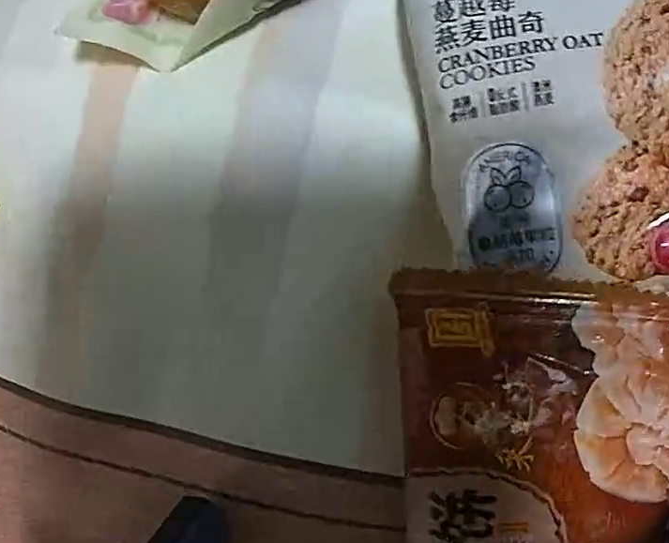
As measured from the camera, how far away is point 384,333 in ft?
0.340

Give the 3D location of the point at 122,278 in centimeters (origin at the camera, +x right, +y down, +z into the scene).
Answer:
(-4.3, 0.0, 11.2)

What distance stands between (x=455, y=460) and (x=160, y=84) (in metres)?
0.095

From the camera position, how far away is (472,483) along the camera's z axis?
0.084m

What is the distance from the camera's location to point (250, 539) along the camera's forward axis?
4.11 inches

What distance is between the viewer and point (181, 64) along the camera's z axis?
0.116m

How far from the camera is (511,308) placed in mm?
82

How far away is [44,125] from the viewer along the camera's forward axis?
0.121m

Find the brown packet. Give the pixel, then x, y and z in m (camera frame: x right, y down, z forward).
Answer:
[534, 478], at (0.031, 0.032, 0.082)

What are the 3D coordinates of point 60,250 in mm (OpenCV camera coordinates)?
(-60, -6, 115)

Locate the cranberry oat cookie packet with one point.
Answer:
(590, 100)

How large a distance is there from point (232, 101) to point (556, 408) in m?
0.083

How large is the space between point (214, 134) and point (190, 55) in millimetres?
20

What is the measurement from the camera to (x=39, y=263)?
0.116 m

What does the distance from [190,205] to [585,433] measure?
0.083m

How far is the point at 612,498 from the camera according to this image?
3.17 inches
